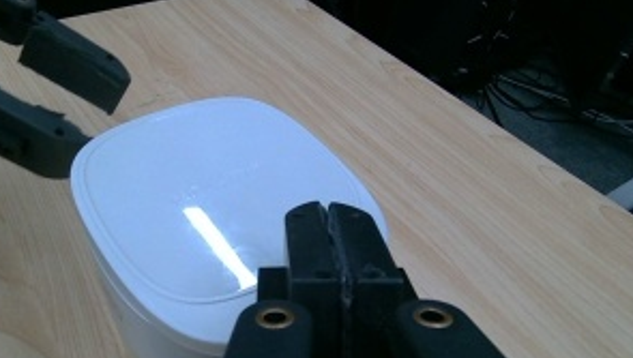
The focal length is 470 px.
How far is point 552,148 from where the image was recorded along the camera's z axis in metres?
1.527

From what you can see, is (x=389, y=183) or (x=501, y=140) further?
(x=501, y=140)

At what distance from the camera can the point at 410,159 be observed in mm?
339

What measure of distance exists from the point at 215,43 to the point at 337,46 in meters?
0.114

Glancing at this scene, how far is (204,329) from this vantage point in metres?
0.083

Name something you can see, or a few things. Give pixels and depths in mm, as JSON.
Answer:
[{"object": "white lid", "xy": [196, 219], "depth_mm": 100}]

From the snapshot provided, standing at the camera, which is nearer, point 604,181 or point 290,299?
point 290,299

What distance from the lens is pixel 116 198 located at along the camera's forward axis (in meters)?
0.101

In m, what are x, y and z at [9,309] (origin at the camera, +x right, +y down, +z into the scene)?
(-0.149, 0.063, 0.212)

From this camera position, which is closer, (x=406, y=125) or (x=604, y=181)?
(x=406, y=125)

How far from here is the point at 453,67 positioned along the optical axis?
5.162 ft

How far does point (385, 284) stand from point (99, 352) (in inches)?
7.15

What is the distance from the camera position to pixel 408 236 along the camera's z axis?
0.285 meters

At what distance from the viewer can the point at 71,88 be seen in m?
0.194

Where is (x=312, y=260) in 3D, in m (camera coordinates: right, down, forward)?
(-0.001, 0.014, 0.081)

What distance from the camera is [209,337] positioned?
82 mm

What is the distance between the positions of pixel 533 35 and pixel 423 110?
168.6 centimetres

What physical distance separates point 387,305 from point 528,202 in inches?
11.08
